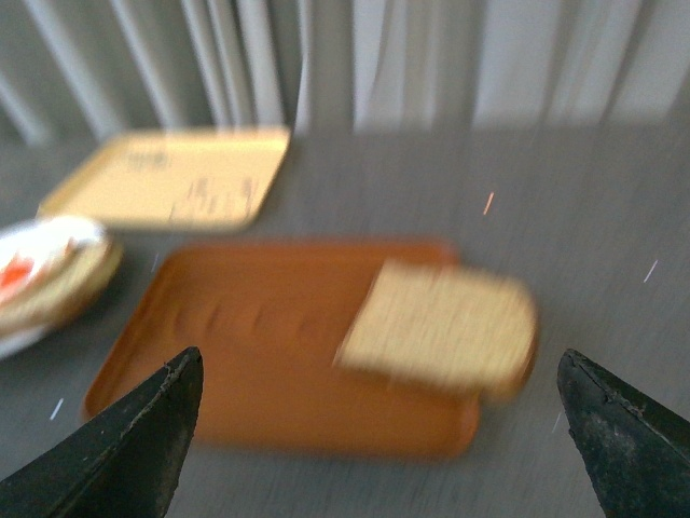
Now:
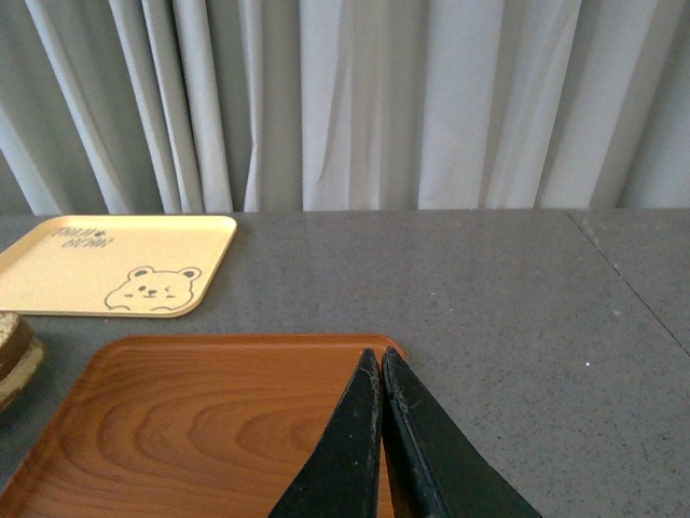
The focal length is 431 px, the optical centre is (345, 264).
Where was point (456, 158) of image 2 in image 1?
[519, 57]
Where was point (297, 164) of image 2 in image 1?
[347, 75]
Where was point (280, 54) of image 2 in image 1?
out of view
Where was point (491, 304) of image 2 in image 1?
[551, 211]
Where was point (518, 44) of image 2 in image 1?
out of view
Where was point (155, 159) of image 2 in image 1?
[206, 77]
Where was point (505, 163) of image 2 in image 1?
[574, 60]
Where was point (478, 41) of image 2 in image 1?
out of view
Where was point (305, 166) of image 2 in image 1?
[356, 77]
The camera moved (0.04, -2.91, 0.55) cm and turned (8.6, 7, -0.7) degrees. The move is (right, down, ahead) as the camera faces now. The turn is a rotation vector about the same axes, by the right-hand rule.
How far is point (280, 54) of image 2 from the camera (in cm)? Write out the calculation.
Match in image 1: out of view, so can't triangulate
Depth by eye ~ 57.1 cm
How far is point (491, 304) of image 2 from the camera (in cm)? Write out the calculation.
Match in image 1: (551, 211)
Lens distortion: small
With the camera's turn undone = (551, 211) rotated by (-8.6, -7, 0.7) degrees = (489, 279)
Shift in y = 279 - 304 = -25 px
Pixels from centre = 279 - 264 = 15 px
Depth = (focal length * move down - pixels from centre * move ahead) / shift = (431 * (-2.91) - 15 * 0.55) / (-25) = (-1254.21 - 8.25) / (-25) = -1262.46 / (-25) = 50.5 cm
